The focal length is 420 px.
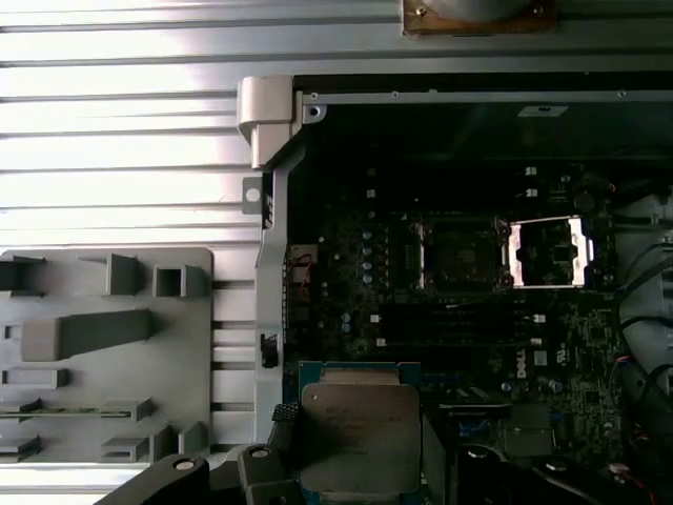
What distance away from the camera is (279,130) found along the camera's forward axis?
25.7cm

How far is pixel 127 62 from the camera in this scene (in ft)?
1.46

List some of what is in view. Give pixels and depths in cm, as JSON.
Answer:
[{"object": "cpu", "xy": [357, 417], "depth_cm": 14.9}, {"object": "socket", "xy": [464, 254], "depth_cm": 39.1}]

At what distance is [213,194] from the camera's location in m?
0.43

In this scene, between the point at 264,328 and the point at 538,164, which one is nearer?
the point at 264,328

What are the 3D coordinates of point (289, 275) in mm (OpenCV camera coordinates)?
(-39, 16, 368)

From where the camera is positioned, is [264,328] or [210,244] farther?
[210,244]

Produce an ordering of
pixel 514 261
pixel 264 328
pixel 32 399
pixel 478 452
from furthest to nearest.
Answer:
pixel 32 399, pixel 514 261, pixel 264 328, pixel 478 452

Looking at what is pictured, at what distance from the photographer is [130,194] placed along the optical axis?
1.413ft

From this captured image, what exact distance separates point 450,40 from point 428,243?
0.22 m

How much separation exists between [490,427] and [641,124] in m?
0.28

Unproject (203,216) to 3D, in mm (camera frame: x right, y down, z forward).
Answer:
(-134, -41, 426)

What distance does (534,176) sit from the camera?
381mm

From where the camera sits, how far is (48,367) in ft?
1.33

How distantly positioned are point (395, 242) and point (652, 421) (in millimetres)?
284

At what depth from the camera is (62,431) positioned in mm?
404

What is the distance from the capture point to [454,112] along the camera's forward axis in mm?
275

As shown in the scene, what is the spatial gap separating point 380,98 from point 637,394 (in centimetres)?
36.7
